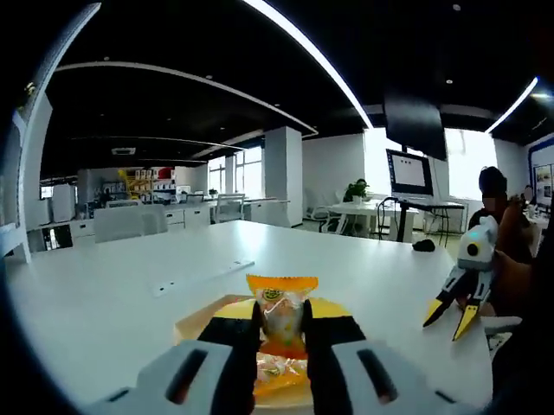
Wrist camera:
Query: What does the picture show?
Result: A gripper holds an orange and clear wrapped packet over a box on a white table in an office.
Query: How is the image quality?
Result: The view is wide and distorted with dark corners, and the windows are overexposed.
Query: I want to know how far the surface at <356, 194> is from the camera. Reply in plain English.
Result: Relative to the camera, the surface at <356, 194> sits at a depth of 282.7 centimetres.
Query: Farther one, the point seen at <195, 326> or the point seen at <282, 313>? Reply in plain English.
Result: Of the point seen at <195, 326> and the point seen at <282, 313>, the camera is farther from the point seen at <195, 326>.
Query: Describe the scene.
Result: A gripper with black and yellow fingers holds an orange and clear wrapped packet above an open box on a white table, with another similar packet in the box. On the right, a hand holds a second gripper with yellow tips. Behind the table is an office with desks, a monitor, a green plant, windows and a dark ceiling with strip lights.
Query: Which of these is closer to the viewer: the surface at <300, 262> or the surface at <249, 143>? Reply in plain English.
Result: In the comparison between the surface at <300, 262> and the surface at <249, 143>, the closer to the camera is the surface at <300, 262>.
